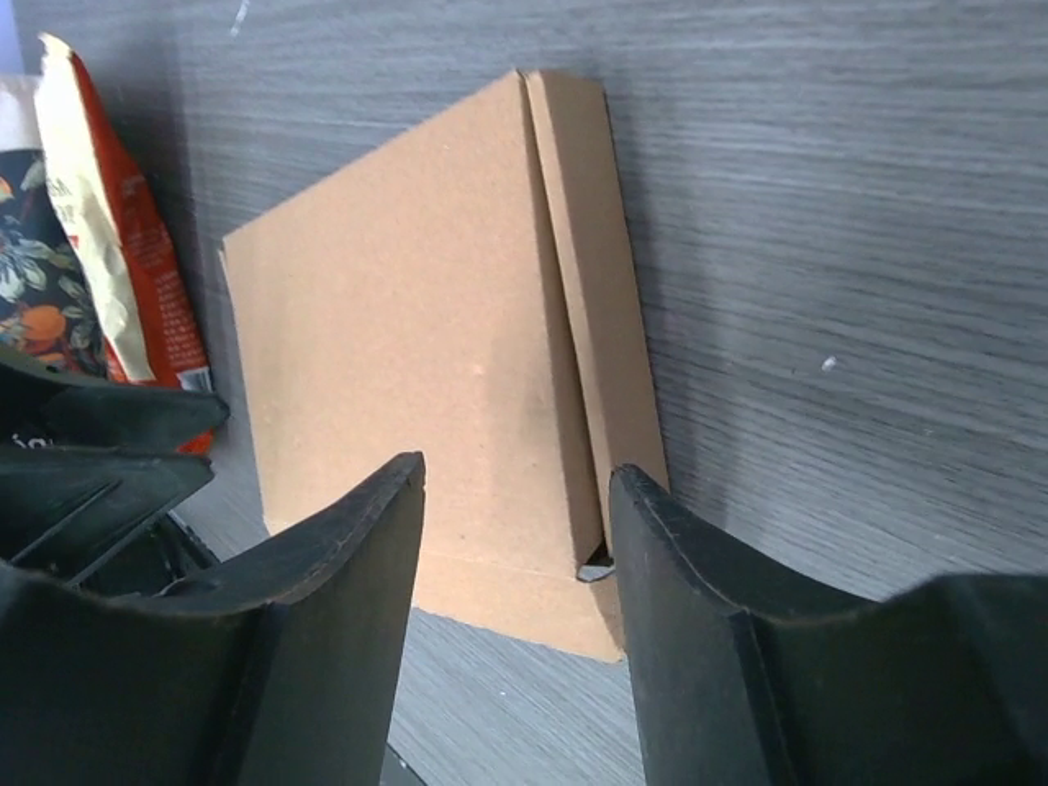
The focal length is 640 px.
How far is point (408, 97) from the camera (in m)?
0.236
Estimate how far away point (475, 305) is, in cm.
18.4
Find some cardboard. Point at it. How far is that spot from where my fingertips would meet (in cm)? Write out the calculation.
Where the fingertips would meet: at (514, 469), depth ≈ 14.9 cm
Cardboard: at (434, 303), depth ≈ 19.6 cm
Forward = object depth - fingertip depth = 19.6 - 14.9 = 4.7 cm
Right of the fingertips ≈ -2.5 cm
Down from the fingertips ≈ -4.5 cm
Total distance = sqrt(forward^2 + right^2 + down^2) = sqrt(4.7^2 + (-2.5)^2 + (-4.5)^2) = 7.0 cm
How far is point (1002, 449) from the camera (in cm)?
13.5
